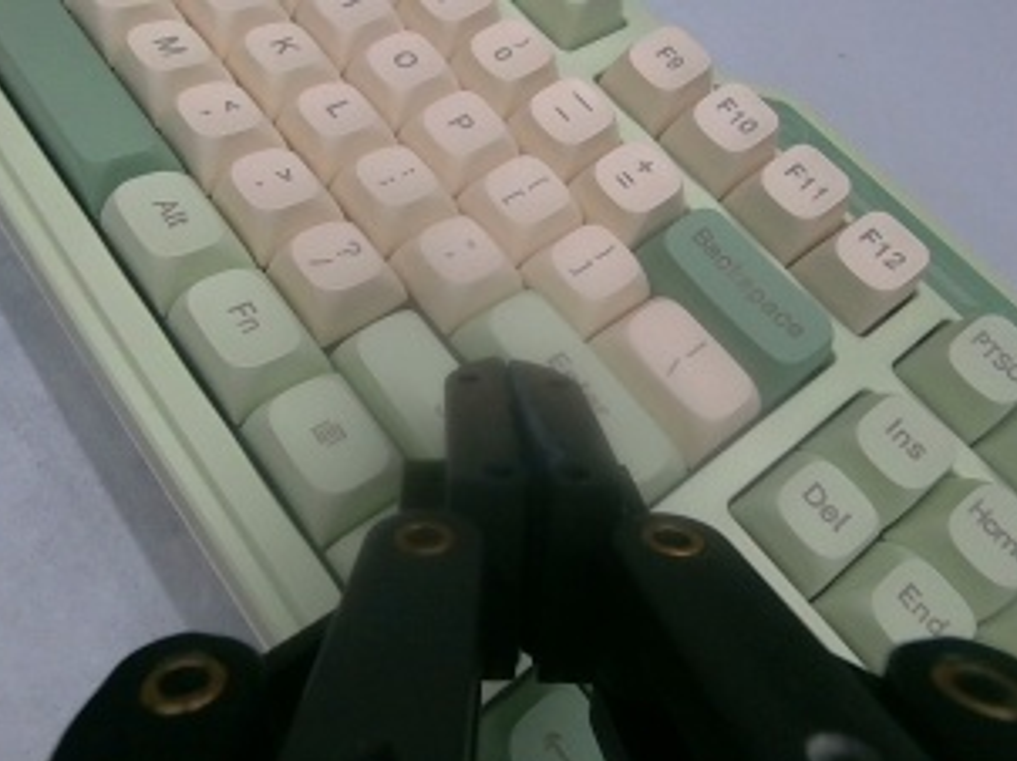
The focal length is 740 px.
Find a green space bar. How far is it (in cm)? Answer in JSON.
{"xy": [82, 116], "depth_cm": 12.7}
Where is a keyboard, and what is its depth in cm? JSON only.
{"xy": [335, 193], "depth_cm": 13.2}
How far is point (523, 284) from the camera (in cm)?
13.0
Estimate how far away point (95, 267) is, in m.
0.121
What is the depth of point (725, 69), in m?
0.217
